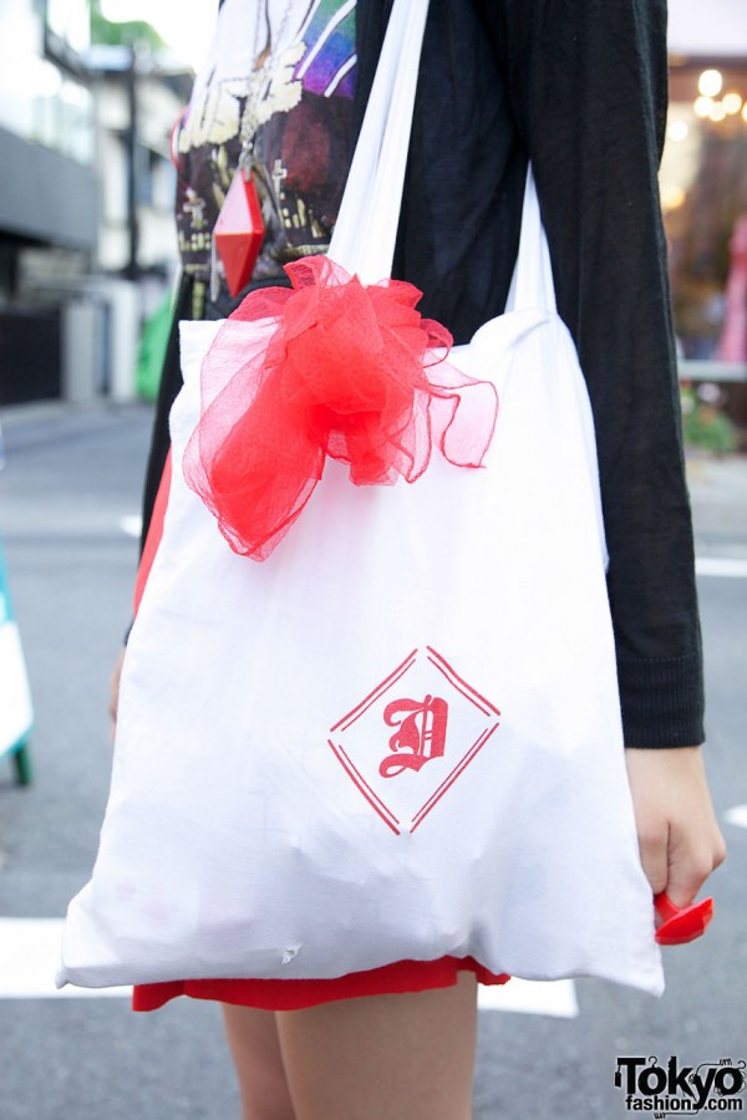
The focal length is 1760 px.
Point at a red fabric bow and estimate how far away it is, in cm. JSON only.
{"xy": [325, 401], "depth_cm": 103.4}
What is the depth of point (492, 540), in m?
1.040
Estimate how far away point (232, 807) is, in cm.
102.4
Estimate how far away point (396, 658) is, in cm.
102.4
